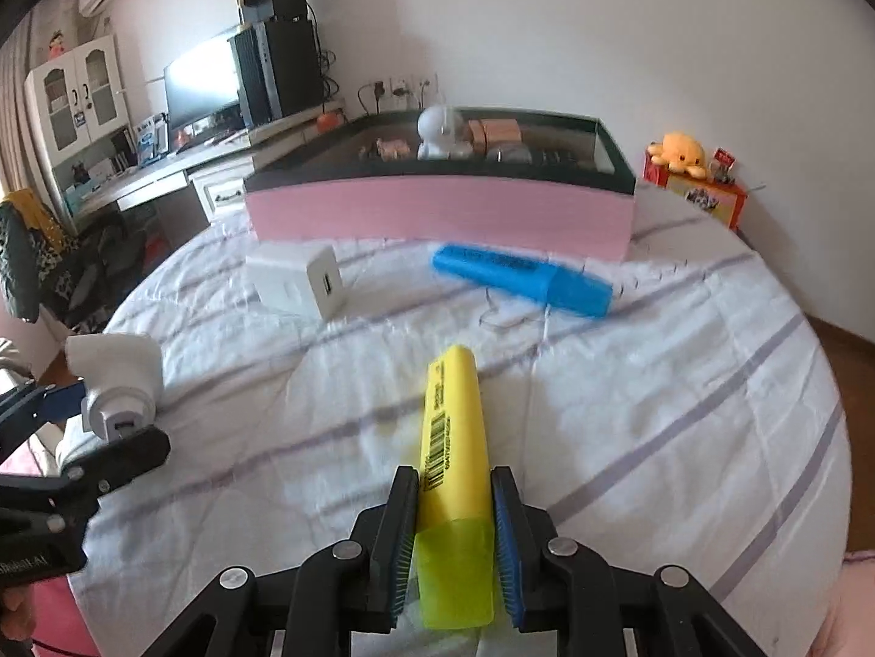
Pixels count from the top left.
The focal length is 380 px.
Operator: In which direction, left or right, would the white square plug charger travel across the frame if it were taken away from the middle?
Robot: left
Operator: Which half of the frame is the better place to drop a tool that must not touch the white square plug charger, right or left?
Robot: right
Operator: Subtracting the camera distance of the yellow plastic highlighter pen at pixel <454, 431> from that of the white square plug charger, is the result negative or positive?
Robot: positive
